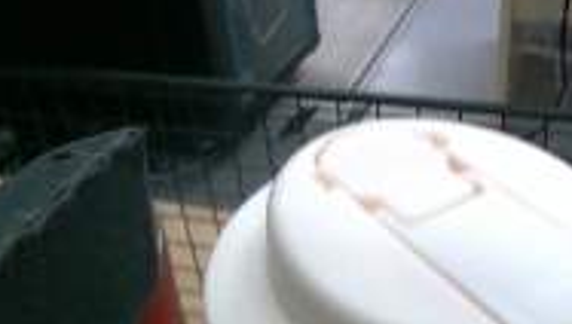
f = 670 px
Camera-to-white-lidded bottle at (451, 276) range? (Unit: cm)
10.0cm.
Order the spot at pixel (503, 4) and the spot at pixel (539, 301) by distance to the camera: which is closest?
The spot at pixel (539, 301).
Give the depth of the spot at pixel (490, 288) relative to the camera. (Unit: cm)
9.7cm.
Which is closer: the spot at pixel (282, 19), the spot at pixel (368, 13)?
The spot at pixel (282, 19).
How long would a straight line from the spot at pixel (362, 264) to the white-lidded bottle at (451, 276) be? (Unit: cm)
1.4cm.
